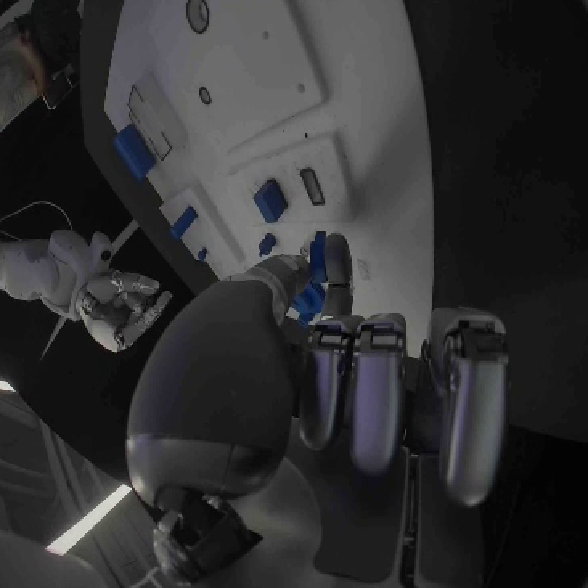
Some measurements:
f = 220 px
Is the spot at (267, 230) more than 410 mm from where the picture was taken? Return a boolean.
False
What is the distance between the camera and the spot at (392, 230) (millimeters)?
142 mm.
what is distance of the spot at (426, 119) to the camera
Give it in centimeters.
8.4 cm.
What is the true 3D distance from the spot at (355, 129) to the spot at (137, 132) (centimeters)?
28.5 cm.
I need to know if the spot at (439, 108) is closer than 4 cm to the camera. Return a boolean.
False
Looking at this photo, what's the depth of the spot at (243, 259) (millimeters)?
310 mm.
